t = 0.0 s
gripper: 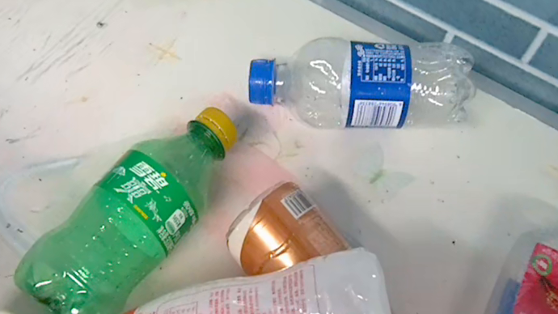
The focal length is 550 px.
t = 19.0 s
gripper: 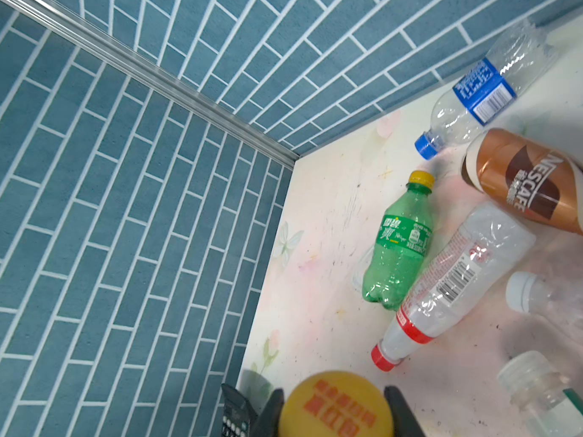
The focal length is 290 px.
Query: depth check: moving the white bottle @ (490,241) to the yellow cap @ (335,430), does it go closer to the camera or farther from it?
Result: closer
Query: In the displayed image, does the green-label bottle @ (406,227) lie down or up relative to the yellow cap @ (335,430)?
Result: up
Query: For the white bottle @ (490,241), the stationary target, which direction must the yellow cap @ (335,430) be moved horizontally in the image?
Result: right
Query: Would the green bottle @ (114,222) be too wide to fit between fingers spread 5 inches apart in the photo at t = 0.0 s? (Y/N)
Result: N
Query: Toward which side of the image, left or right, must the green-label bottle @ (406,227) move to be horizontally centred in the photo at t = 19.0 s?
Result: left
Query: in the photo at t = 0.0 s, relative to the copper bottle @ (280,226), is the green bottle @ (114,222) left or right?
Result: left
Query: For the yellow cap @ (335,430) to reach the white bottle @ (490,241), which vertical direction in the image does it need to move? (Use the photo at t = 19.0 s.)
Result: up
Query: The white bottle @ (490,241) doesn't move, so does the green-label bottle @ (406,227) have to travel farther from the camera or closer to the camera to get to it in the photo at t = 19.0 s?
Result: closer
